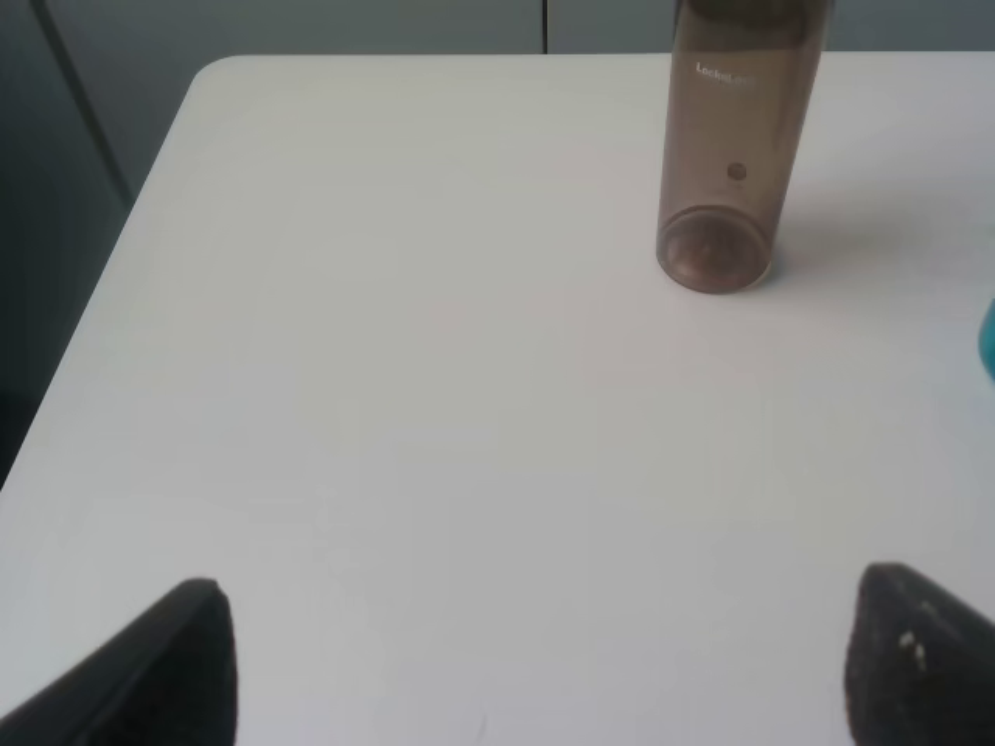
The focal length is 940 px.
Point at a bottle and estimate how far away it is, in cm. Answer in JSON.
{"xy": [743, 62], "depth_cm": 39.9}
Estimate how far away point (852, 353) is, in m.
0.47
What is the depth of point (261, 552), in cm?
40.6
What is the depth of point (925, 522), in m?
0.41
